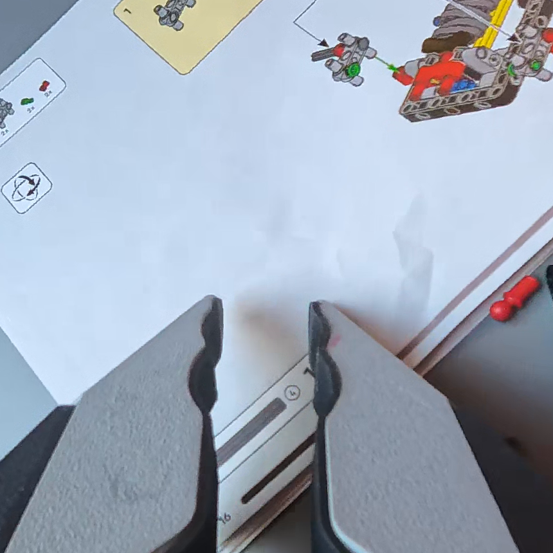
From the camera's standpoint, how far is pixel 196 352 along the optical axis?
106 mm

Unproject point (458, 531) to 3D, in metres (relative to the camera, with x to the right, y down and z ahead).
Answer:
(0.025, 0.036, 0.068)

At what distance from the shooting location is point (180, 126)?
189mm

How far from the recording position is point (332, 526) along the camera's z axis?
0.068 metres

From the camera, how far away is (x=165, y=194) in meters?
0.181

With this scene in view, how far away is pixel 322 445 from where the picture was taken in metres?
0.084

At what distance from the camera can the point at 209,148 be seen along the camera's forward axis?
0.602ft

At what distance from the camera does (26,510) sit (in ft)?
0.228

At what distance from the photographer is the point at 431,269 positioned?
0.489 feet

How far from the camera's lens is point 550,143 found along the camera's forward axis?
0.153m
